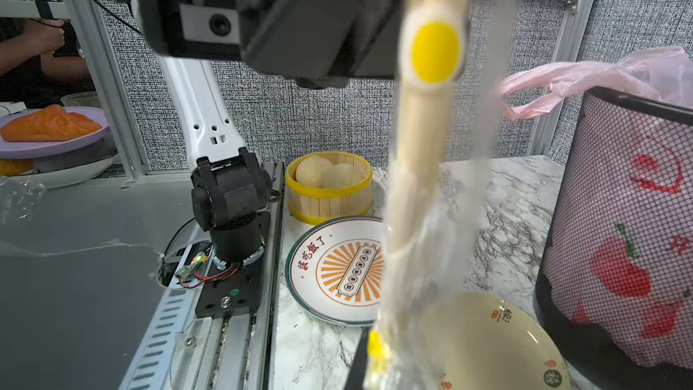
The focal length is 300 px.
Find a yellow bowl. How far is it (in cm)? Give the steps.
Position in the image: (316, 205)
Opposite edges: (286, 190), (370, 184)
Size in the image = √((370 - 286)² + (190 - 184)²) = 84 px
True size ≈ 15.0 cm
Distance from the camera = focal length · true size / size in the image = 300 · 15.0 / 84 = 53.6 cm
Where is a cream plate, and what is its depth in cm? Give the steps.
Position in the image: (505, 381)
Opposite edges: (444, 376), (562, 360)
Size in the image = √((562 - 444)² + (376 - 360)²) = 119 px
True size ≈ 12.9 cm
Distance from the camera = focal length · true size / size in the image = 300 · 12.9 / 119 = 32.5 cm
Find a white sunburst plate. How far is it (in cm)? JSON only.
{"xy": [334, 265], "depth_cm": 44.7}
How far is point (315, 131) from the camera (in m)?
0.744
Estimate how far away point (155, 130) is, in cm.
64.1
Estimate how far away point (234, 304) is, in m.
0.373
